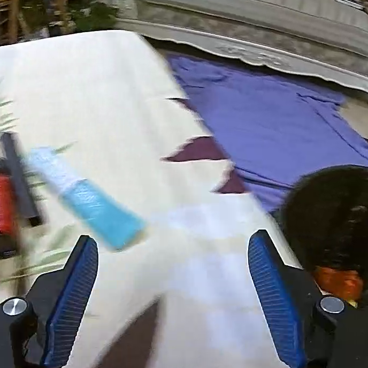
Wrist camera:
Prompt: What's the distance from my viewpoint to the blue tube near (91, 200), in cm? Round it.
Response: 20 cm

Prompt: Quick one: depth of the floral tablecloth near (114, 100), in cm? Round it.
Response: 29 cm

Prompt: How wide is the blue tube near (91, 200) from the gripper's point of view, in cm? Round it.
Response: 2 cm

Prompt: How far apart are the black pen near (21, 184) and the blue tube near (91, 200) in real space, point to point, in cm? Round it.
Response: 5 cm

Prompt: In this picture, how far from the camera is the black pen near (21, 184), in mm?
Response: 201 mm

